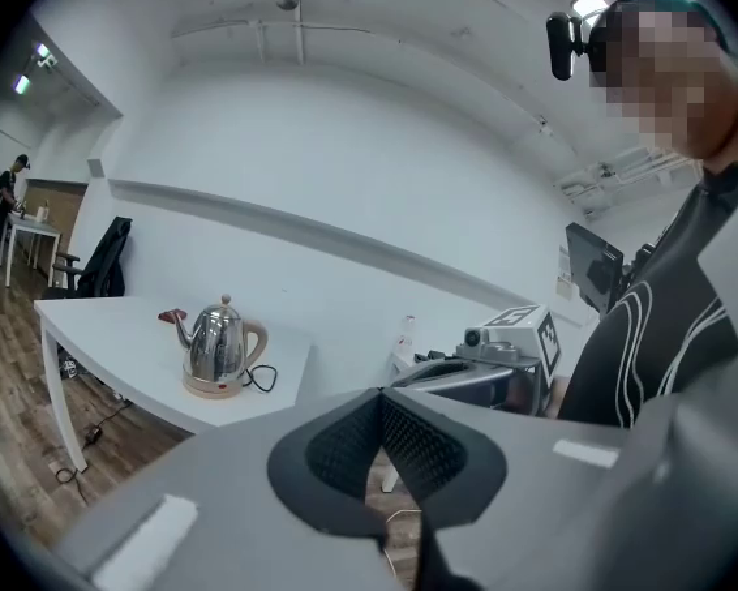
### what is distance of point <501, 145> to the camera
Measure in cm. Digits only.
141.6

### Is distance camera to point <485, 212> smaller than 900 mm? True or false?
false

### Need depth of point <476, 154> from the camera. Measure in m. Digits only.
1.364

